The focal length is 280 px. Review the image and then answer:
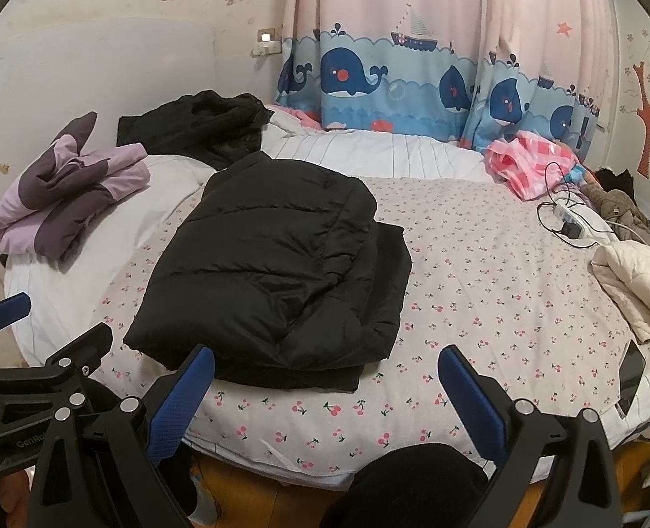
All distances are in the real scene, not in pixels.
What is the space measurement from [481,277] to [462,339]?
0.532 feet

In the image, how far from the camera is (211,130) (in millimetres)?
755

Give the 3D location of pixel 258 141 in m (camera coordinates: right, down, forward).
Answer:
(-0.240, -0.445, 0.912)

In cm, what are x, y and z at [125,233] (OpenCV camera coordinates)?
(-39.9, -6.2, 44.6)

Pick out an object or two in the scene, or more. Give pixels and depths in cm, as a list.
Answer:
- bed (482,292): 42.1 cm

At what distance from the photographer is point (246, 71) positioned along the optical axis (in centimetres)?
115.6

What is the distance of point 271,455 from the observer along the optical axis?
10.20 inches

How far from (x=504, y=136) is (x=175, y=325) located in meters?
1.319

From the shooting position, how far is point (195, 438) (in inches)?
11.87

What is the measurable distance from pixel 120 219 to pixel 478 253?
743 millimetres

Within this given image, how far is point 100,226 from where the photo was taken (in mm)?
409

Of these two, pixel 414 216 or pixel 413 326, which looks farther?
pixel 414 216

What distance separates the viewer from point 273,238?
0.284m

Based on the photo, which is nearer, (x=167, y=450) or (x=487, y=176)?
(x=167, y=450)

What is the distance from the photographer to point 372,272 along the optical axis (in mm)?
354

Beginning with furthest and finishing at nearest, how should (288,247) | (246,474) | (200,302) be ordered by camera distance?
(246,474), (288,247), (200,302)

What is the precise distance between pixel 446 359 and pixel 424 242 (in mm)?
475

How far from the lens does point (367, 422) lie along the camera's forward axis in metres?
0.262
